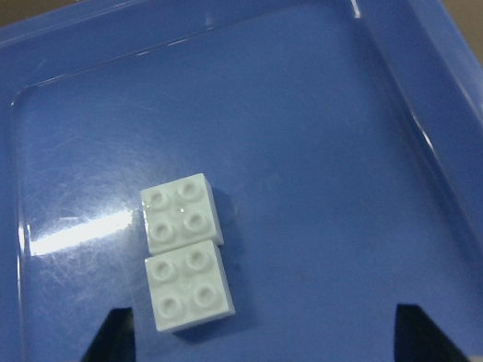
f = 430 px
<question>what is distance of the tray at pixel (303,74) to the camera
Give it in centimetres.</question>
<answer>24.1</answer>
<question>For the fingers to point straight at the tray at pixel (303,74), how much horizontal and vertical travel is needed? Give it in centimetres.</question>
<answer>right: 2.9; up: 9.8</answer>
